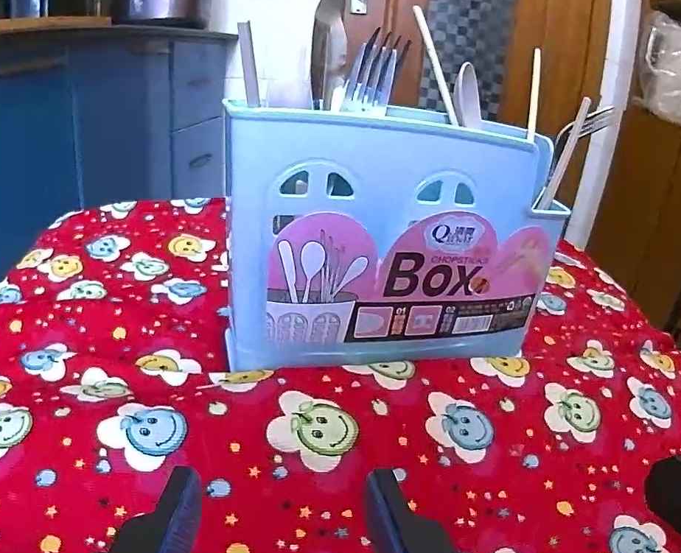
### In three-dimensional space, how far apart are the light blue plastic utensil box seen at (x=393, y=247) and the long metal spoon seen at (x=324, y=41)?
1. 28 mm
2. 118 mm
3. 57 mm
2

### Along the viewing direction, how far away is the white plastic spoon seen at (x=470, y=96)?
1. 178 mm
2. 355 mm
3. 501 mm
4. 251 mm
4

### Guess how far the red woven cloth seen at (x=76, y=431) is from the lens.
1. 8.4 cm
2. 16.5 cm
2

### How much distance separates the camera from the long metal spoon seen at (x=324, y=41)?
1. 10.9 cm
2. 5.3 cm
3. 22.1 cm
3

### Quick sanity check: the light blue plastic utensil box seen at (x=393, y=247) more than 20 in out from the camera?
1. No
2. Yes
1

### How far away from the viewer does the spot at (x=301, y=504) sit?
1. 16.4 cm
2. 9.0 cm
1

